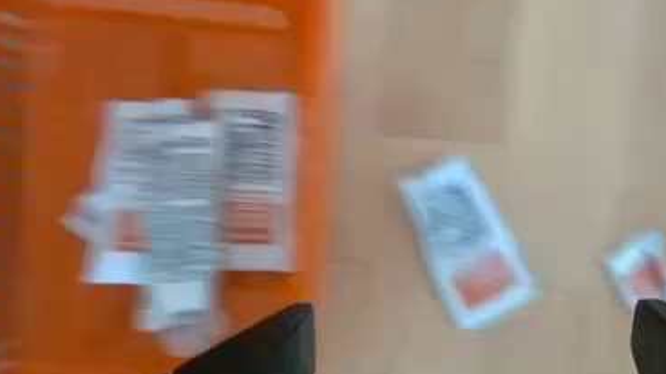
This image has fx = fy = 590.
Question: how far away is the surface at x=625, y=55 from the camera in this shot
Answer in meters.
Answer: 0.211 m.

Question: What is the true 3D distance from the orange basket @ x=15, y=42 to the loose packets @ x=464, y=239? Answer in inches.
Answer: 6.4 in.

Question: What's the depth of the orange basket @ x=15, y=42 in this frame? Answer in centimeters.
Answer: 20.7 cm.

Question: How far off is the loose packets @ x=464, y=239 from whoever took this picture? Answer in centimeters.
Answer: 21.3 cm.

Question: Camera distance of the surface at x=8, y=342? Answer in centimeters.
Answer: 21.3 cm.

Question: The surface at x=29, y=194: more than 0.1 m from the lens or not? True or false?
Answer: True.

